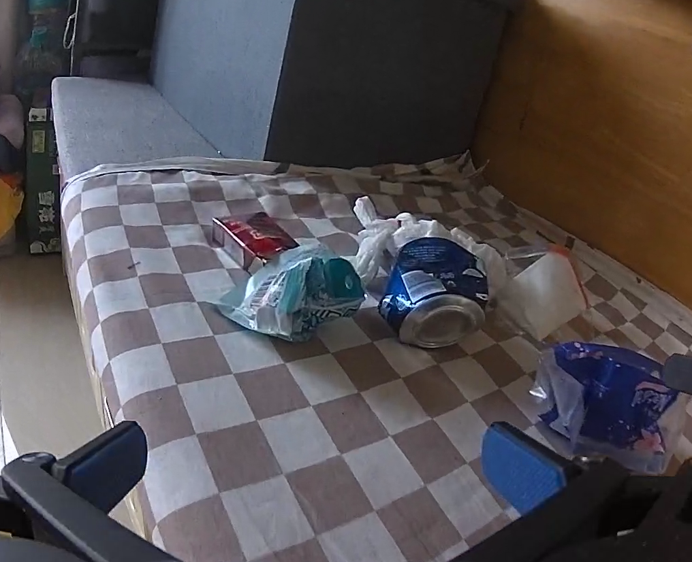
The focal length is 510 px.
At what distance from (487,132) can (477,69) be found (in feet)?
0.350

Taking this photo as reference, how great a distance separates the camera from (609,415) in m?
0.324

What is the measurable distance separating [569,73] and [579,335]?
1.291 ft

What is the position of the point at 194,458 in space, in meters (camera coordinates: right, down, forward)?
(-0.079, 0.093, 0.245)

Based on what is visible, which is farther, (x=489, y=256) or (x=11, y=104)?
(x=11, y=104)

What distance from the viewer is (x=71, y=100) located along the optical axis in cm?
85.1

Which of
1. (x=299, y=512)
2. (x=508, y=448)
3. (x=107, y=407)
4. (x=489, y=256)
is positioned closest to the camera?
(x=508, y=448)

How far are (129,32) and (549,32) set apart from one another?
952 millimetres

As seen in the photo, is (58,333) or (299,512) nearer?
(299,512)

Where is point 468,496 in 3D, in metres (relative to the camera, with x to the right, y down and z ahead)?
(0.072, 0.124, 0.270)

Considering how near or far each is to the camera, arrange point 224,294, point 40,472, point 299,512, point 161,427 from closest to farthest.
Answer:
point 40,472 < point 299,512 < point 161,427 < point 224,294

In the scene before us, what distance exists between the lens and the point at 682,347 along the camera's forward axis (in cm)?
49.3

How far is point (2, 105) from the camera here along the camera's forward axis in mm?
1192

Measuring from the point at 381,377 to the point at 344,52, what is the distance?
0.419m

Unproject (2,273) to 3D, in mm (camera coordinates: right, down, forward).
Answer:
(-962, -32, 1194)

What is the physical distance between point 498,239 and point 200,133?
490 mm

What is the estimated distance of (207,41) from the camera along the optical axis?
2.419 ft

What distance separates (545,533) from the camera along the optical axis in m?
0.069

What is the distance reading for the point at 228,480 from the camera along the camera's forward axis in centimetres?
24.0

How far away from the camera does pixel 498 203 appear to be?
743mm

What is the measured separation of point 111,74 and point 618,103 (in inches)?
43.56

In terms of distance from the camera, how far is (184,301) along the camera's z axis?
362 mm

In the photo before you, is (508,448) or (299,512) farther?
(299,512)
